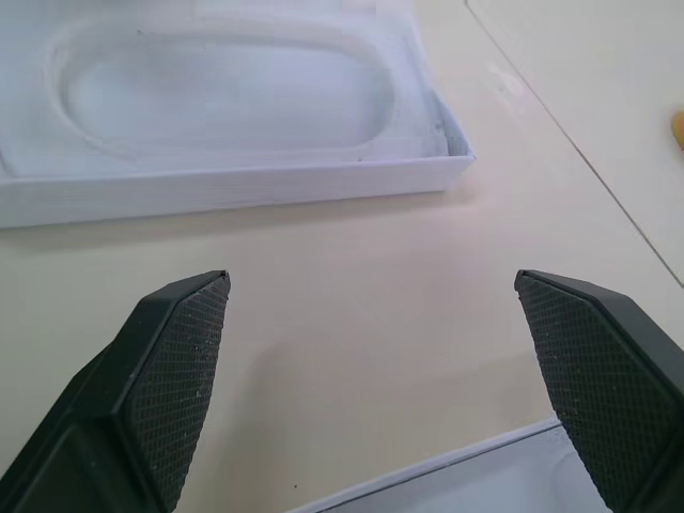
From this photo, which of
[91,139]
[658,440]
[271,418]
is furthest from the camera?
[91,139]

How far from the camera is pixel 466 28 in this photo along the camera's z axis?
0.30 m

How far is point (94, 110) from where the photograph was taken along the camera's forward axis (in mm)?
159

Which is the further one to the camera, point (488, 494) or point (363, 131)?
point (363, 131)

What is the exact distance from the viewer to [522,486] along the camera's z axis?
12.3 centimetres

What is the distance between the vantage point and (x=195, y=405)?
7.7 centimetres

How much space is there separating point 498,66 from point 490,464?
25.3cm

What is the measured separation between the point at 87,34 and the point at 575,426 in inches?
8.69

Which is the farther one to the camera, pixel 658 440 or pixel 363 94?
pixel 363 94

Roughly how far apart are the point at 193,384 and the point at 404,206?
129mm

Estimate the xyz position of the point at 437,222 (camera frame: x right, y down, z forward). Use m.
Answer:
(0.044, -0.015, 0.184)

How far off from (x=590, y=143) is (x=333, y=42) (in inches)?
6.71

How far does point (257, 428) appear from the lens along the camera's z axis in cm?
10.4

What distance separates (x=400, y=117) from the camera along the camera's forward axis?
203 millimetres

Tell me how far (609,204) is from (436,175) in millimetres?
117

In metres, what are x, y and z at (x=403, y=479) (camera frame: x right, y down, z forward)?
(0.019, 0.062, 0.116)

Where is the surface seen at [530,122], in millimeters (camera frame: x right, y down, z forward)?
(117, -81, 253)

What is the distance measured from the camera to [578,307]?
2.98 inches

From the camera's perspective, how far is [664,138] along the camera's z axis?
0.964 ft

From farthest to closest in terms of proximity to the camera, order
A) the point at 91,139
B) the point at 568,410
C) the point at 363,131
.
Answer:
the point at 363,131 → the point at 91,139 → the point at 568,410

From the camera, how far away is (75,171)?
144 millimetres

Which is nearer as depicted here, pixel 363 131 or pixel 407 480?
pixel 407 480
